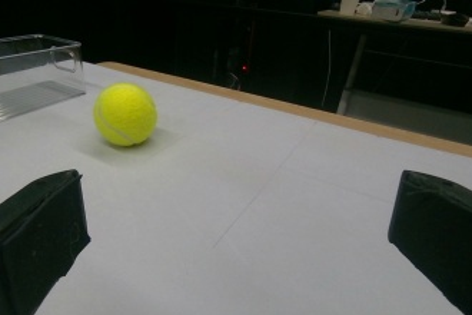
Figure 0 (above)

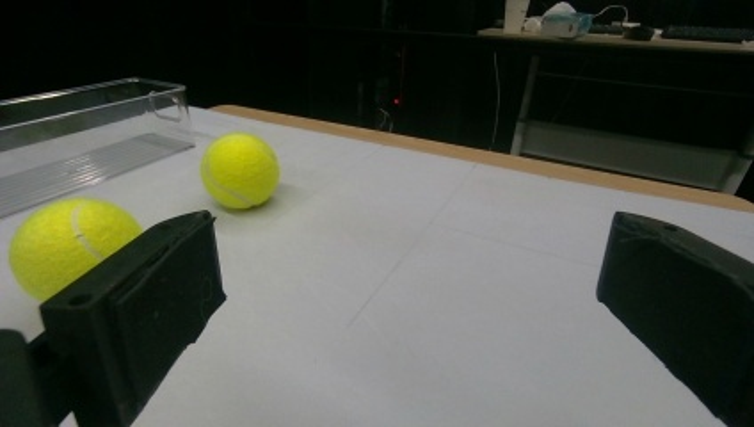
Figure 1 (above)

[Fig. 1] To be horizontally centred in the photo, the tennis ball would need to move right.
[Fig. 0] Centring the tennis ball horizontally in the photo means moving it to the right.
